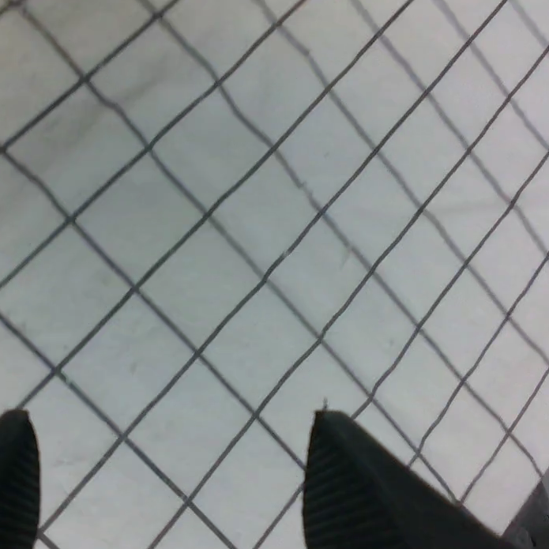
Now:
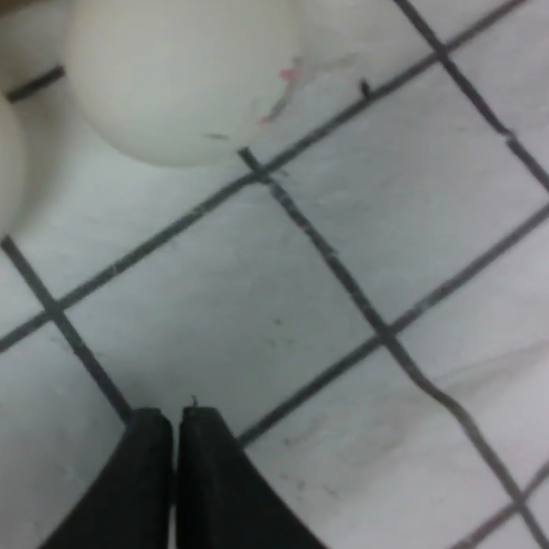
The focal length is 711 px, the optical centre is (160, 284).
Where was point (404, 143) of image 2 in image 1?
[77, 28]
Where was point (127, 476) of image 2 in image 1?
on the gripper
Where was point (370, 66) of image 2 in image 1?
out of view
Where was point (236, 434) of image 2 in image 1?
on the gripper
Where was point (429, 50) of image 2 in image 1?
out of view
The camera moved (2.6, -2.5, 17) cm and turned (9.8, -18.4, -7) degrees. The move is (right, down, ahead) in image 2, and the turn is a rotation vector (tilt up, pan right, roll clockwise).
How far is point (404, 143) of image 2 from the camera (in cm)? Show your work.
Match in image 1: (77, 28)
Lens distortion: small
With the camera's turn undone = (77, 28) rotated by (-9.8, 18.4, 7) degrees = (330, 161)
Disparity in x = 330 - 404 = -74 px
Pixels from centre = 330 - 160 = 170 px
Depth = (focal length * move right - pixels from centre * move ahead) / disparity = (711 * 2.6 - 170 * 17) / (-74) = (1848.6 - 2890) / (-74) = -1041.4 / (-74) = 14.1 cm
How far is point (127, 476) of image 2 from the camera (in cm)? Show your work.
Match in image 1: it moves with the camera, so can't triangulate
Estimated depth ≈ 9.1 cm
